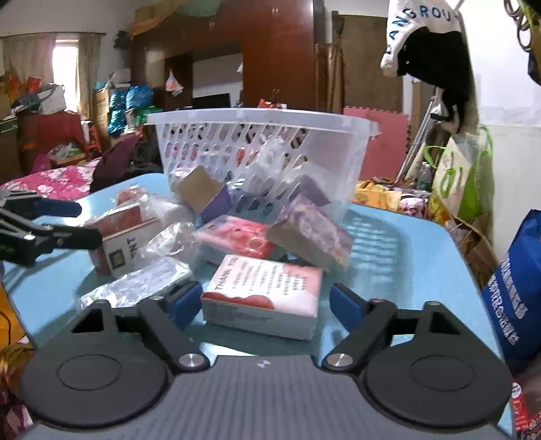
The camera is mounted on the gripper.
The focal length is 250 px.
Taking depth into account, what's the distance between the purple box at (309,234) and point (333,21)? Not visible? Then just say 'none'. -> 3109 millimetres
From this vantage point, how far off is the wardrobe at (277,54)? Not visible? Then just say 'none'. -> 2088 millimetres
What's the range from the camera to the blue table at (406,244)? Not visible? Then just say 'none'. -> 263 millimetres
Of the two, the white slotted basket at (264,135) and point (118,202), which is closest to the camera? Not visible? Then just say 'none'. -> the white slotted basket at (264,135)
